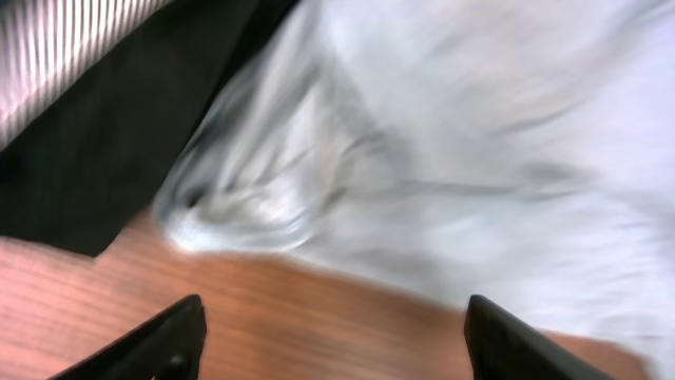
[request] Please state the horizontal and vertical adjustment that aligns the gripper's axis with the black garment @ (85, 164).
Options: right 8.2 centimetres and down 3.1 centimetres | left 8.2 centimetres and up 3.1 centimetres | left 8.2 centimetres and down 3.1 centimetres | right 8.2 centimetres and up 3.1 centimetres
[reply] left 8.2 centimetres and up 3.1 centimetres
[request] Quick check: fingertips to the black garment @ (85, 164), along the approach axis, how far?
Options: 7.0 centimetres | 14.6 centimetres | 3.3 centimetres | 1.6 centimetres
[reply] 3.3 centimetres
